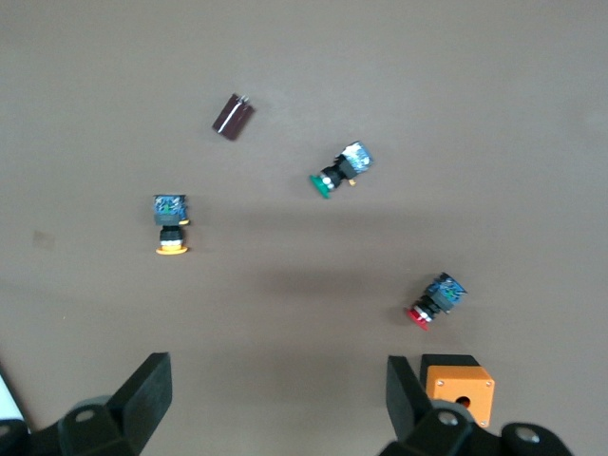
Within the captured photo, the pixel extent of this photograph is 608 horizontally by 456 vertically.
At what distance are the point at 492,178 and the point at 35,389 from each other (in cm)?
73.7

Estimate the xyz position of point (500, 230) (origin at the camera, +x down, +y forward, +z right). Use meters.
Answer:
(0.001, 0.502, 0.266)

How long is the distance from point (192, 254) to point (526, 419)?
1.841ft

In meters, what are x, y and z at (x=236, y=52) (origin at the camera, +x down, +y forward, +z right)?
(-0.223, 0.461, -0.089)

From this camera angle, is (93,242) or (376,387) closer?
(93,242)

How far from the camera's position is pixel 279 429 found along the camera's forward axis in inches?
22.29

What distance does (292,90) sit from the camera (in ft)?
1.541

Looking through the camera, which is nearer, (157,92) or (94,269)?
(157,92)

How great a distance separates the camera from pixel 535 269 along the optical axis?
1.681 feet

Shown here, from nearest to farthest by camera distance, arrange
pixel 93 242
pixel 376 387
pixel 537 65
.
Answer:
pixel 537 65 → pixel 93 242 → pixel 376 387

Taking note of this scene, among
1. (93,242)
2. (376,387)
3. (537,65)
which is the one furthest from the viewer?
(376,387)

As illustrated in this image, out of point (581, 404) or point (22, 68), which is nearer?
point (22, 68)

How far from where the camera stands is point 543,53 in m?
0.458

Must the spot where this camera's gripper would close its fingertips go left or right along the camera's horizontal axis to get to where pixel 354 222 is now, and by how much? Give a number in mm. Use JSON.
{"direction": "right", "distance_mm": 77}

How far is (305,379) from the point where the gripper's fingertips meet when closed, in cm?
41.9

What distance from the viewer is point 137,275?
1.707ft

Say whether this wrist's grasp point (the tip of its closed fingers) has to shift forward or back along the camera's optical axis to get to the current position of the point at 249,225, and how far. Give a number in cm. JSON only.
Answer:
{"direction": "forward", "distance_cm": 34.1}

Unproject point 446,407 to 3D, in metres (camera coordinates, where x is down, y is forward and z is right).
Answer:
(0.206, 0.424, 0.163)

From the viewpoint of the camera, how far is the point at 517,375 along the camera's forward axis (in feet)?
1.785

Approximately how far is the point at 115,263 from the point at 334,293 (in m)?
0.314

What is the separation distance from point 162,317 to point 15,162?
11.34 inches

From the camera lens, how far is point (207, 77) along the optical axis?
46.8 cm

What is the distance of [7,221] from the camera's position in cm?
50.6

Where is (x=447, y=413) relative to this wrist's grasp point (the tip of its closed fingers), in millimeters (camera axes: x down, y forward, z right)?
(-6, -58, 52)

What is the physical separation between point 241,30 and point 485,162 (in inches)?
14.09

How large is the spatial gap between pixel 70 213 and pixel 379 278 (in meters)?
0.438

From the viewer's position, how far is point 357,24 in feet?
1.488
